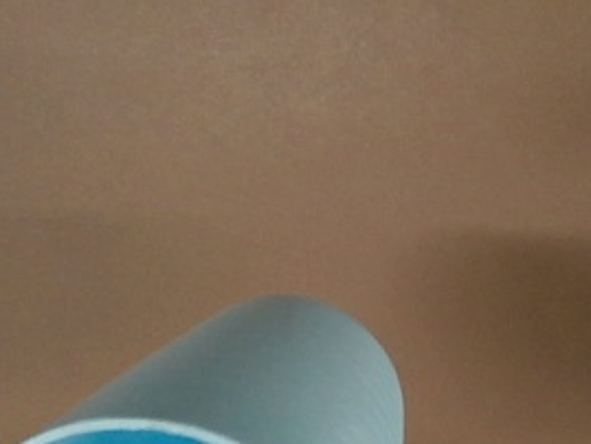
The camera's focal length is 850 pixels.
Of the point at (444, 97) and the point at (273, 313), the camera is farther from the point at (444, 97).
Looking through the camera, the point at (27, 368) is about 16 inches away.
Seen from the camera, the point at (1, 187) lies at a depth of 16 inches.
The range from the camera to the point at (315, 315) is 7 inches.
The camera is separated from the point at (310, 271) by 15 inches.
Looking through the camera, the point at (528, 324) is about 14 inches away.
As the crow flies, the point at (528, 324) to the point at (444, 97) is 4 inches.
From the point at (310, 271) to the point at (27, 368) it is 6 inches.
